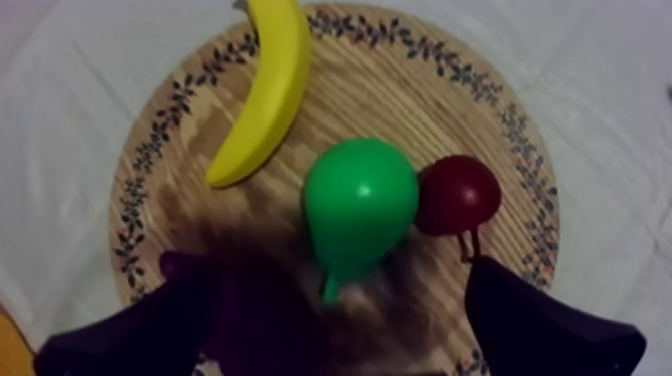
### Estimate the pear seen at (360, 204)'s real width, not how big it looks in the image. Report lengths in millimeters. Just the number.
62

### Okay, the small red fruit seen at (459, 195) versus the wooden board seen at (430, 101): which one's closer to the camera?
small red fruit

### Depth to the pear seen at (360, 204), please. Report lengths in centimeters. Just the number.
20.3

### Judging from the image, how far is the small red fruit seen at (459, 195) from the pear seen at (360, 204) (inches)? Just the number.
2.3

